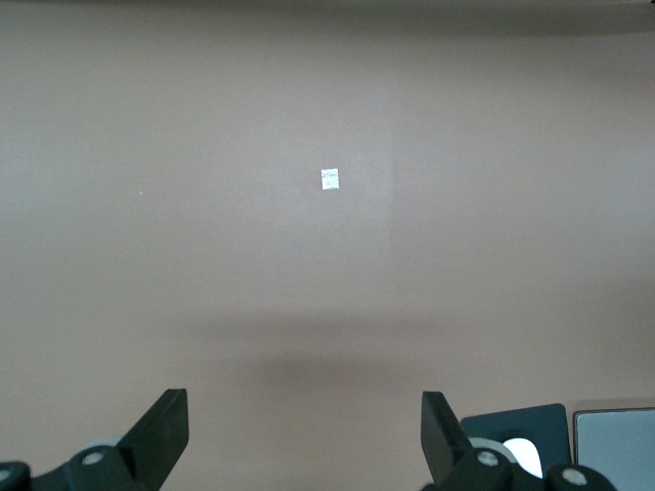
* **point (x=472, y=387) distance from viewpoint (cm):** 59.8
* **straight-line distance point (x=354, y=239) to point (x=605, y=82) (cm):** 43.6
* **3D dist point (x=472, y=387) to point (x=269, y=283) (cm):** 34.4
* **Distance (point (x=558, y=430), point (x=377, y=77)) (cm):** 59.6
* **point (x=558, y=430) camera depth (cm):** 59.8
